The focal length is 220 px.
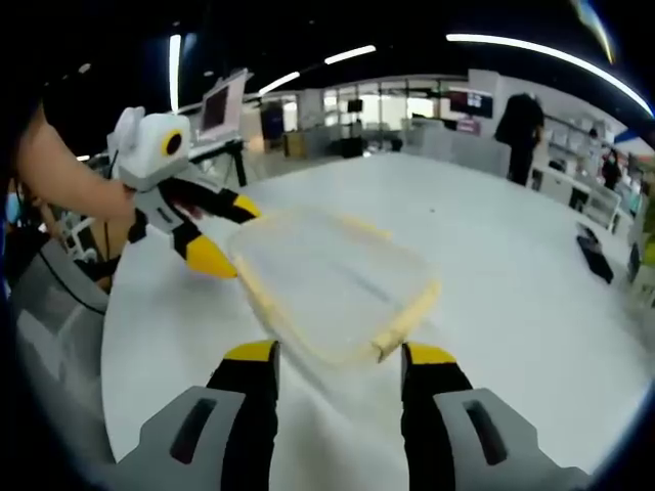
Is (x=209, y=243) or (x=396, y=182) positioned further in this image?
(x=396, y=182)

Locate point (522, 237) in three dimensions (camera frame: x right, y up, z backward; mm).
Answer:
(342, 19, -288)

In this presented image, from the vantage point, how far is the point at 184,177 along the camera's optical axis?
18.5 centimetres

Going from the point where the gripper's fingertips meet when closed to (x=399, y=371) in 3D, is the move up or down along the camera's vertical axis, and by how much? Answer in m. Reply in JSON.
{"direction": "down", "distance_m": 0.041}

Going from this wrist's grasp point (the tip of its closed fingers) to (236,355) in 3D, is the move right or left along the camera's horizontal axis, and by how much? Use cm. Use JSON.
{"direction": "left", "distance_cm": 5.6}

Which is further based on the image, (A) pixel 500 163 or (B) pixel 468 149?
(B) pixel 468 149

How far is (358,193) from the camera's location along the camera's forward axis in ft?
1.543

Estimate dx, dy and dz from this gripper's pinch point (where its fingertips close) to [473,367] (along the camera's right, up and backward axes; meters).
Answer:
(0.103, -0.044, -0.005)

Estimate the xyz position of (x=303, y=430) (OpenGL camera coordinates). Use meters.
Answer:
(-0.022, -0.125, -0.109)

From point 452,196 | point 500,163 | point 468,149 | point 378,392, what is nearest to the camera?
point 378,392

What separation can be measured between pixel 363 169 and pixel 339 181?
0.158 m

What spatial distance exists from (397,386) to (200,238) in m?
0.197

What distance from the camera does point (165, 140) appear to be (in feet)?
0.432

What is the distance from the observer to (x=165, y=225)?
0.145 meters

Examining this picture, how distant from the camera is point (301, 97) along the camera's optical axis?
485.3 cm

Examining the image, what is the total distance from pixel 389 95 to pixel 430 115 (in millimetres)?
1187

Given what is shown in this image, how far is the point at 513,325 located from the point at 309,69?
6.488 m

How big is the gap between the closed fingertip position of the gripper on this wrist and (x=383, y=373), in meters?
0.051

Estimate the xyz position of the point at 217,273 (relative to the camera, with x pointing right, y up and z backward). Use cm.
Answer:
(-9.8, -2.1, -16.1)

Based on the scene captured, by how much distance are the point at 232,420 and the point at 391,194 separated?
0.474 meters

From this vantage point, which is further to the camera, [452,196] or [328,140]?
[328,140]

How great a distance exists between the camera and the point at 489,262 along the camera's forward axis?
0.243m

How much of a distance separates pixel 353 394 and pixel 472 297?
0.159 meters

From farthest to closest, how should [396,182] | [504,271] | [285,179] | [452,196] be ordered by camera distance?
[285,179] > [396,182] > [452,196] > [504,271]

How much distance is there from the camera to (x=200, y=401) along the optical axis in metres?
0.048

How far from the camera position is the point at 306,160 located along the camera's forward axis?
463.1 cm

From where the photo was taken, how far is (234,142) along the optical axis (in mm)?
566
